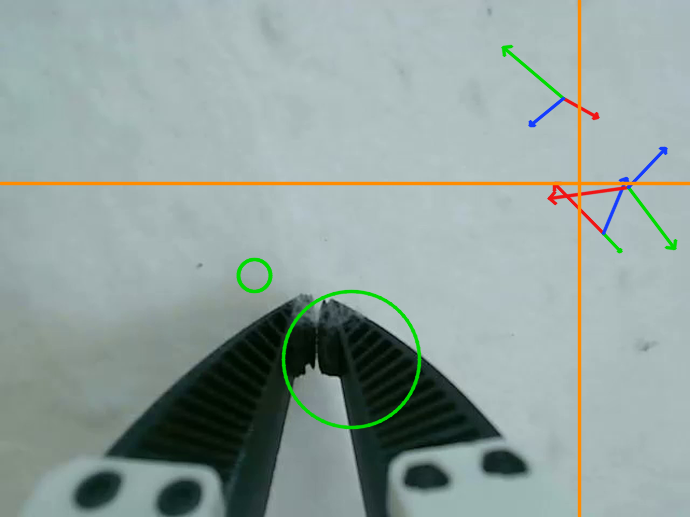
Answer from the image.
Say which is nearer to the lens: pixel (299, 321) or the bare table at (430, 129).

Pixel (299, 321) is nearer the lens.

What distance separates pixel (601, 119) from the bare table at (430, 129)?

The distance is about 0.064 m.

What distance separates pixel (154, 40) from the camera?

Roughly 0.159 m.

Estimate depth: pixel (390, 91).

Roughly 0.169 m from the viewpoint.

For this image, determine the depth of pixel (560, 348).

It's about 0.172 m away.

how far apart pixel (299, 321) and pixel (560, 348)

Looks like 0.100 m.

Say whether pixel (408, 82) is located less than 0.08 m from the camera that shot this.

No.

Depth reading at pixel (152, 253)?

That's 0.156 m.

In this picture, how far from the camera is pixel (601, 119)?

Pixel (601, 119) sits about 0.179 m away.

